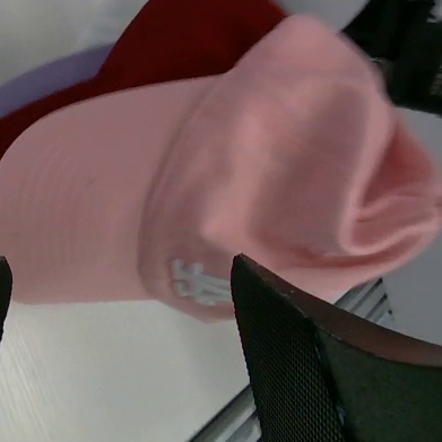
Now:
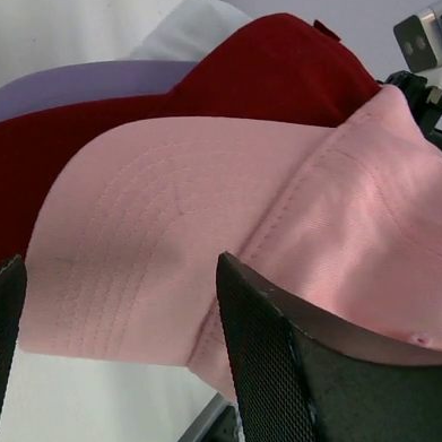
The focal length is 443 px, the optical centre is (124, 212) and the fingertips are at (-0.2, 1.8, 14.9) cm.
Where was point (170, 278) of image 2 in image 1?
[98, 236]
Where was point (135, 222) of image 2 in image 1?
[57, 196]
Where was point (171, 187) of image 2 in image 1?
[79, 162]
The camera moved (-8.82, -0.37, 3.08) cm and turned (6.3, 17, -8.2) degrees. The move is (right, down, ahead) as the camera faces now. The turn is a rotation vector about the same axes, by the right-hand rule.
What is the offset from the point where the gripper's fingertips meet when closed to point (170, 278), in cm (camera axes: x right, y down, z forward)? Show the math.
Match in image 1: (98, 236)
Lens distortion: small
Without the rotation = (98, 236) rotated by (-6.3, -17, 8.2) degrees = (-48, 275)
Disparity in x = -48 - 170 = -218 px
Pixels from centre = -48 - 124 = -172 px
Depth = (focal length * move right - pixels from centre * move ahead) / disparity = (443 * (-8.82) - (-172) * 3.08) / (-218) = (-3907.26 - (-529.76)) / (-218) = -3377.5 / (-218) = 15.5 cm
Right of the camera = (x - centre x) * depth / focal length = (170 - 124) * 15.5 / 443 = 1.6 cm
Down from the camera = (y - centre y) * depth / focal length = (278 - 212) * 15.5 / 443 = 2.3 cm
Offset = (right, down, depth) - fingertips = (1.6, 2.3, 15.5) - (-0.2, 1.8, 14.9) = (1.8, 0.5, 0.6) cm
Is that point where the fingertips would close? yes
